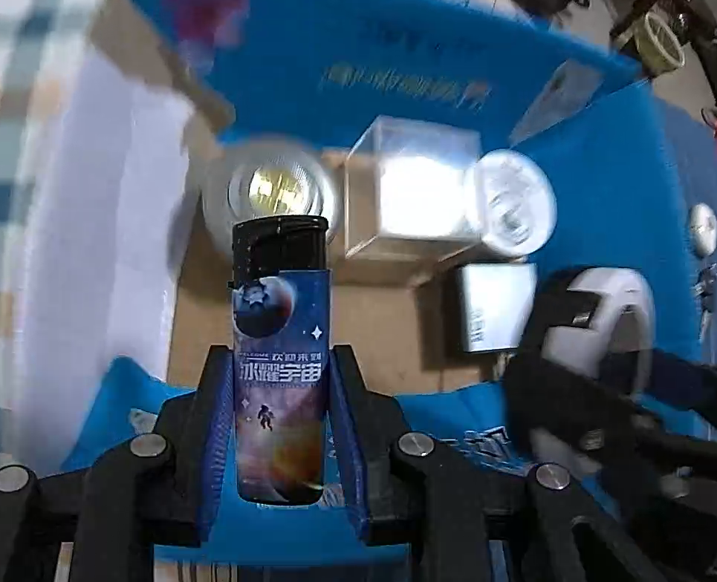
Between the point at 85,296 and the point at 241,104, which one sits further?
the point at 241,104

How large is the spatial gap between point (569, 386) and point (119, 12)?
0.761ft

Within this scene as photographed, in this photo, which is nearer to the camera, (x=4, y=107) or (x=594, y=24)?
(x=4, y=107)

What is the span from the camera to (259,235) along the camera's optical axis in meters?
0.11

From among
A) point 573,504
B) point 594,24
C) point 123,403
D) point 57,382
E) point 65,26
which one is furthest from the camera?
point 594,24

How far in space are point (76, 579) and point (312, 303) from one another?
8.1 centimetres

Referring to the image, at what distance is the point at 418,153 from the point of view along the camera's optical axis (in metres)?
0.23

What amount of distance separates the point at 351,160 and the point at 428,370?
5.34 inches

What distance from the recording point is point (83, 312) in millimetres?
172

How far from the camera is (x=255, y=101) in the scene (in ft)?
0.79

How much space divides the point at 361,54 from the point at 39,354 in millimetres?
212

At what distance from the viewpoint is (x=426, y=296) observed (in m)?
0.29

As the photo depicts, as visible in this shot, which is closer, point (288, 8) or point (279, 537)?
point (279, 537)

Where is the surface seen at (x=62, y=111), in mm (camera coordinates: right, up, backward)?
(-112, 68, -138)

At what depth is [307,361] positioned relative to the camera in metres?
0.11

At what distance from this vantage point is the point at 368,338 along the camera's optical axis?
10.68 inches

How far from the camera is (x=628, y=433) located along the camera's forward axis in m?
0.09

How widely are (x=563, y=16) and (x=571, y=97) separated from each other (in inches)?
66.81

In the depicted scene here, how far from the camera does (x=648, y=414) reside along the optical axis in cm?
9.2

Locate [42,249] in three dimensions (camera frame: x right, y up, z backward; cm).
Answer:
(-11.3, 1.3, -13.5)

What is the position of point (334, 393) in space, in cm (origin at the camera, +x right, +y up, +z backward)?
(-0.5, -2.4, -10.5)

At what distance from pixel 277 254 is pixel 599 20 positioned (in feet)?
7.14

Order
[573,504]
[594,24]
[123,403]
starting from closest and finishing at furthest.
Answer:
1. [573,504]
2. [123,403]
3. [594,24]
